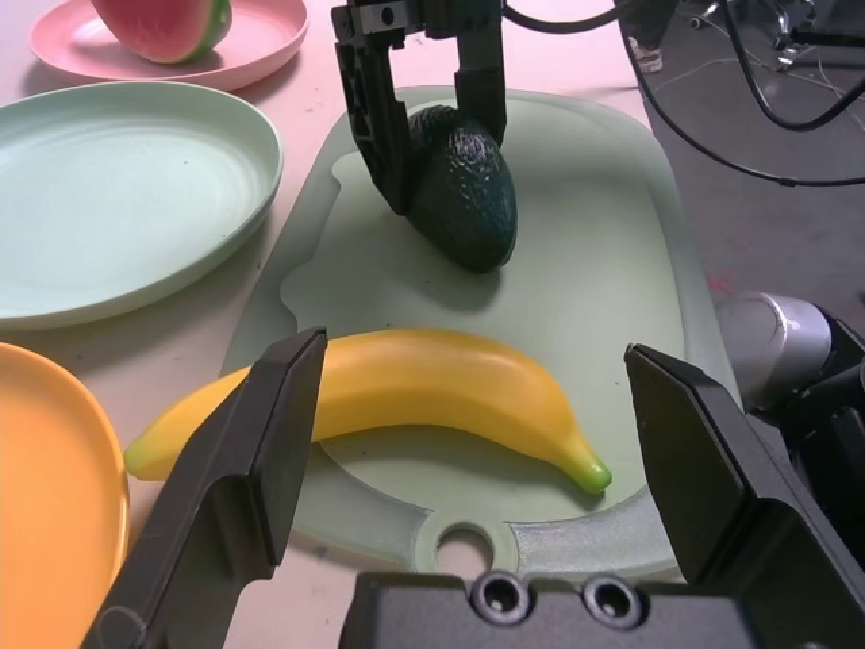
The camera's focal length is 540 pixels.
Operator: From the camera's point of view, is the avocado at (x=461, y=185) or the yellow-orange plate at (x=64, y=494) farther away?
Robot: avocado
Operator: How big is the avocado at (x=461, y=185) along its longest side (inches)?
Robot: 2.8
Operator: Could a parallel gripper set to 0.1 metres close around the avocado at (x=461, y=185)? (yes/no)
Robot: Yes
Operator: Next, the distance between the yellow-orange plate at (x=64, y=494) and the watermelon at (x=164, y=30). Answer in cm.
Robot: 30.8
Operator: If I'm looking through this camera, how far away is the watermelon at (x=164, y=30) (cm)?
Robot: 34.5
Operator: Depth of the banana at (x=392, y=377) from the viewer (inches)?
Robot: 6.9
